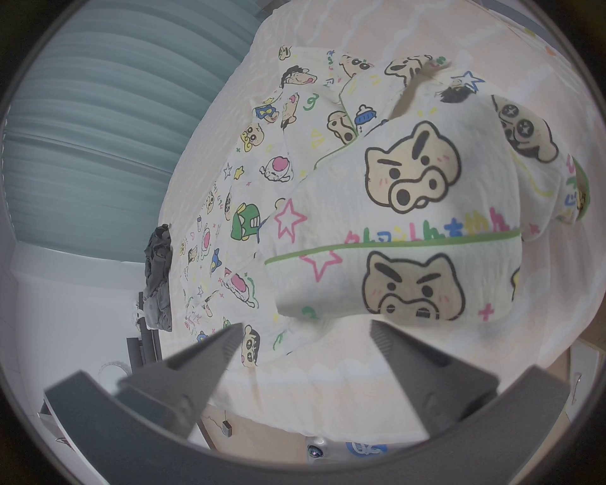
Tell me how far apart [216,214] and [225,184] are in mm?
59

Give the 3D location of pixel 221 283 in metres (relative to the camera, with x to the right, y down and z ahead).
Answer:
(-0.107, 0.054, 0.199)

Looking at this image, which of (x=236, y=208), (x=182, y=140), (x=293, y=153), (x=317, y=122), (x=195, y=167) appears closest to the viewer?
(x=317, y=122)

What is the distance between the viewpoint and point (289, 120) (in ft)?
0.54

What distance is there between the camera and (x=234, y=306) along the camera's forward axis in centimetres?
18.1

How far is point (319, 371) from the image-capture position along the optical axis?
11.6 centimetres

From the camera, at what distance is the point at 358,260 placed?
0.252ft

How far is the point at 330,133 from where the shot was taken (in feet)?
0.45

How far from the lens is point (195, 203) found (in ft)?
1.31

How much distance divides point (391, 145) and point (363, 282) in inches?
2.96

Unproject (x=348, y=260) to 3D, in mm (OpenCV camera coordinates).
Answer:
(23, 9, 79)

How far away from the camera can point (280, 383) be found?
0.14m

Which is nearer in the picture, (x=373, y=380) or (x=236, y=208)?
(x=373, y=380)

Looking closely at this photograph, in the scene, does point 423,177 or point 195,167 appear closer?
point 423,177

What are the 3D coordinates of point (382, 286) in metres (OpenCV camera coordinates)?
(0.040, 0.022, 0.074)

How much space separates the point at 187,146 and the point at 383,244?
139.2cm

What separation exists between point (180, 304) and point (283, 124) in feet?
1.73

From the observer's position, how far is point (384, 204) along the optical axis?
7.4 cm

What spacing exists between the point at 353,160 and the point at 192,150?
96.5 cm

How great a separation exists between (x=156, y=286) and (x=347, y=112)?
2.538 feet

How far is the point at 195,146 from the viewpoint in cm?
62.9

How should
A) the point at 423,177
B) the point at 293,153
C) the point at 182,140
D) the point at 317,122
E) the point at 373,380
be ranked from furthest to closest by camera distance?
the point at 182,140 > the point at 293,153 > the point at 317,122 > the point at 373,380 > the point at 423,177

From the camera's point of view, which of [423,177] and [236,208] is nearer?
[423,177]
